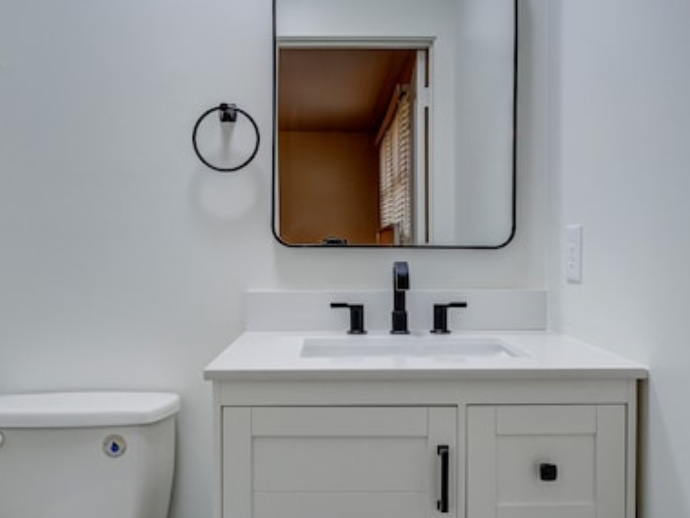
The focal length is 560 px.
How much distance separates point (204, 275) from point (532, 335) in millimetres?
876

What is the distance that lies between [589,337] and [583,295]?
0.10m

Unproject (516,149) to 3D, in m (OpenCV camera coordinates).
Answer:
(0.47, -0.30, 1.53)

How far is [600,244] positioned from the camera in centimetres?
122

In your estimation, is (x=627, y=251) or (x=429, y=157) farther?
(x=429, y=157)

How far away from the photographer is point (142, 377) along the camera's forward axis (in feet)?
4.86

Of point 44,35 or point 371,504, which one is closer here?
point 371,504

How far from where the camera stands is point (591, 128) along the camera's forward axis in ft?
4.13

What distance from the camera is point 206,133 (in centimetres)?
148

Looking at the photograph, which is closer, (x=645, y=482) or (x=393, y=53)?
(x=645, y=482)

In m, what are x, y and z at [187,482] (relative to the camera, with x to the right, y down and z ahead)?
(-0.42, 0.59, 1.48)

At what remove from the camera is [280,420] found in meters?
1.01

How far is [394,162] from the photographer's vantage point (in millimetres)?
1466

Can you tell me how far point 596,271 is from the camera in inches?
48.6

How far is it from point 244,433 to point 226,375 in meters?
0.11

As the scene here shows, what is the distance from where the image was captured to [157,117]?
1480 millimetres

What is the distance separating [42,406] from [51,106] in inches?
30.4

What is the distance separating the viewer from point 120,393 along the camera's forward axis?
1.44 m

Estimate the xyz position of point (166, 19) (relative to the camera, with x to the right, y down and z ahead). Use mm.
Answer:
(-476, -637, 1476)

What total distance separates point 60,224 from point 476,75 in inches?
46.4

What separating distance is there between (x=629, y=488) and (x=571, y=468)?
110 mm
